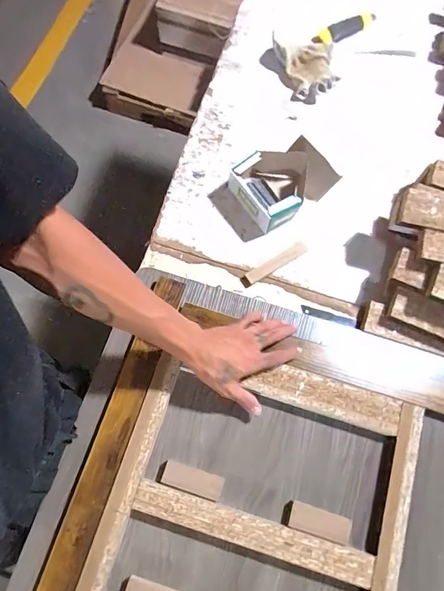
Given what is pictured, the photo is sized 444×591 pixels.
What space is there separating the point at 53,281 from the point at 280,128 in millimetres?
534

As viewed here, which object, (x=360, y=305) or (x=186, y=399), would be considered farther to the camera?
(x=360, y=305)

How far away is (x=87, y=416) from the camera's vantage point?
0.524m

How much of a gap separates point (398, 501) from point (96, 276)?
47.2 centimetres

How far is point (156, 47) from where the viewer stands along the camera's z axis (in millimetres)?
1580

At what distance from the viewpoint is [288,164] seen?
678mm

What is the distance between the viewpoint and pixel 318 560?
0.460 m

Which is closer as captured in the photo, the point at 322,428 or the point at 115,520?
the point at 115,520

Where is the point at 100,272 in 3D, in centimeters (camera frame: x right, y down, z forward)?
(-12.6, -2.3, 40.3)

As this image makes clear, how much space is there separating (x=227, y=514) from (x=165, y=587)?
0.382 feet

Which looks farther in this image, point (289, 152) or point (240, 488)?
point (289, 152)

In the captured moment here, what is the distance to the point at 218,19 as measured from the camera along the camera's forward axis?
1.402 metres

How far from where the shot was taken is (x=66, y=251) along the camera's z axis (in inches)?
14.94

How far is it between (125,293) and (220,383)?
0.571 feet

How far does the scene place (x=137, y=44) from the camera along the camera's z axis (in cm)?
160.0

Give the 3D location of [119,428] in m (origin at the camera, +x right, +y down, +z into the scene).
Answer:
(-0.138, 0.181, 0.509)

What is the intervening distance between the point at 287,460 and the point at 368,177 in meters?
0.483

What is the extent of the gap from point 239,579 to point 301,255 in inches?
18.77

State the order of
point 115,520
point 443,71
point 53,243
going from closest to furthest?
1. point 53,243
2. point 115,520
3. point 443,71

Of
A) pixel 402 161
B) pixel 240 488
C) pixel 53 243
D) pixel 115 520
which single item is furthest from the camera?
pixel 402 161

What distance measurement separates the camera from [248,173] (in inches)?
27.71

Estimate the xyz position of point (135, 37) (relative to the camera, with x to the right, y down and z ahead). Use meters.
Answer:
(-0.330, -0.970, 1.590)

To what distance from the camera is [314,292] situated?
636mm
